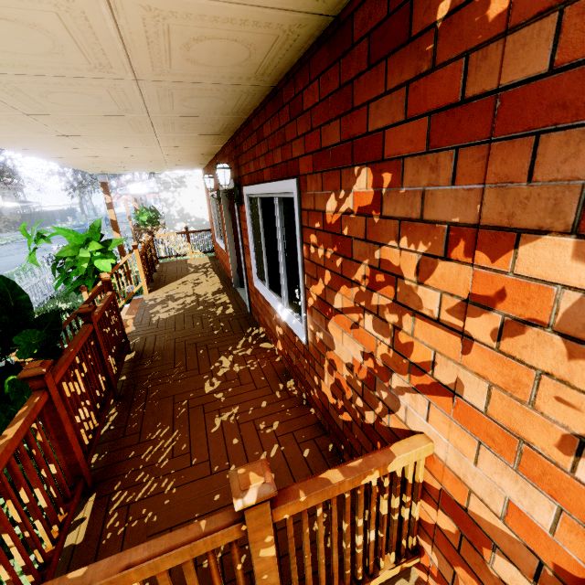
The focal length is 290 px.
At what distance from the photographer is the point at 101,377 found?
2885mm

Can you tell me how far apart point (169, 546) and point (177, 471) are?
5.00 feet

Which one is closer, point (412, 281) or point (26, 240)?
point (412, 281)

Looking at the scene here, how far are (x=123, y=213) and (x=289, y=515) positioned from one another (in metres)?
89.0

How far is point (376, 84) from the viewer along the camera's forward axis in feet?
4.09

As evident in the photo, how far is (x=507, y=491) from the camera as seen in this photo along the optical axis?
0.99 metres

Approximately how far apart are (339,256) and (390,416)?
953 millimetres

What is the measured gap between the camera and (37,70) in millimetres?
1769

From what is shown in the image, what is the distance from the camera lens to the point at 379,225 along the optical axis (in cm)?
139

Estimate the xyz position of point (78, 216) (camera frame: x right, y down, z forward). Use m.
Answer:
(-46.56, -16.58, 63.53)

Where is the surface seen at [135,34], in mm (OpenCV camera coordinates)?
(-777, -1280, 1450)

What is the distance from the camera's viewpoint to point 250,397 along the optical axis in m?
3.08

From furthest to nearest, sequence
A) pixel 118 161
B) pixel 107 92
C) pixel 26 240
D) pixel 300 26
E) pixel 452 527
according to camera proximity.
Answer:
pixel 26 240, pixel 118 161, pixel 107 92, pixel 300 26, pixel 452 527

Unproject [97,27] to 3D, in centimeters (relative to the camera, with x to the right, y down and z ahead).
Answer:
(-92, -124, 138)

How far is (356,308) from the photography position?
172cm

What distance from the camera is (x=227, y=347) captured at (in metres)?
4.10

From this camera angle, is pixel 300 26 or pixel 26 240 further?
pixel 26 240

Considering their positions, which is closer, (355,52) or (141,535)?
(355,52)

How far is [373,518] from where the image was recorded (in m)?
1.33

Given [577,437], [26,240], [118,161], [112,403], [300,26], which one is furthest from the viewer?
[26,240]

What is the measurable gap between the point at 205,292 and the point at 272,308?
131 inches

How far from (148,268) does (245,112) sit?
556 centimetres

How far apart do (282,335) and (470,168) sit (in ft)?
9.05
